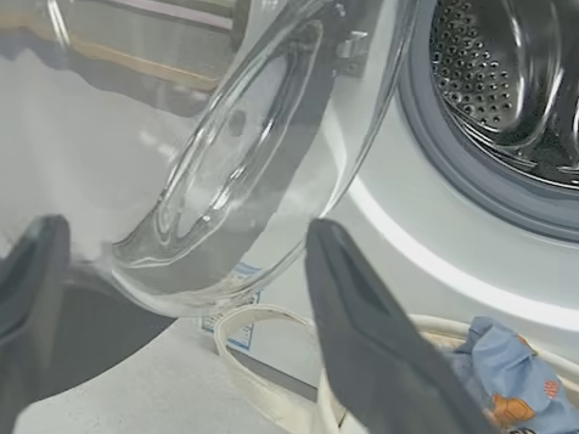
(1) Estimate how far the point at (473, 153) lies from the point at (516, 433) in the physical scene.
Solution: 0.241m
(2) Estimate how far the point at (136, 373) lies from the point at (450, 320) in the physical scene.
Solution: 0.388m
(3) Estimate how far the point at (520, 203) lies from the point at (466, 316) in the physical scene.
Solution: 0.125m
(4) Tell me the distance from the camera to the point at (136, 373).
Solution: 0.757m
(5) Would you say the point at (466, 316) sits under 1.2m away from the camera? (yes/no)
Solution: Yes
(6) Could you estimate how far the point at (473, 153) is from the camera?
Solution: 0.583m
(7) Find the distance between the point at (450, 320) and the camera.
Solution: 0.621m
